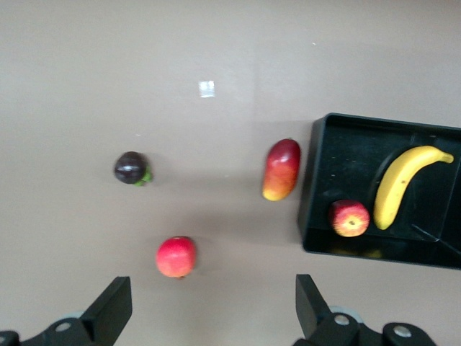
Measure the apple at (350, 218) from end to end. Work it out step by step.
Actual size ~ 7.3 cm
Edges: (328, 218), (369, 218)
Apparent size = 369 - 328 = 41 px
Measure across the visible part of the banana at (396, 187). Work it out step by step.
Actual size ~ 16.1 cm
Edges: (373, 211), (436, 148)
Apparent size = sqrt((436 - 373)**2 + (211 - 148)**2) = 89 px
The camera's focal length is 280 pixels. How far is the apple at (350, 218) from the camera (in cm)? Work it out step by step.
Depth = focal length * actual size / apparent size = 280 * 7.3 / 41 = 49.9 cm
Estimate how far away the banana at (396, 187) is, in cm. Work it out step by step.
Depth = focal length * actual size / apparent size = 280 * 16.1 / 89 = 50.7 cm
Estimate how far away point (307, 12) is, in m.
0.502
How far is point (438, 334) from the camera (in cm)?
62.0
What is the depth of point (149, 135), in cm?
55.1
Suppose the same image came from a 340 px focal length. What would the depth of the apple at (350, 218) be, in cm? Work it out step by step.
Depth = focal length * actual size / apparent size = 340 * 7.3 / 41 = 60.5 cm
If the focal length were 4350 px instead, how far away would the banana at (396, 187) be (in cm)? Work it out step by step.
Depth = focal length * actual size / apparent size = 4350 * 16.1 / 89 = 786.9 cm
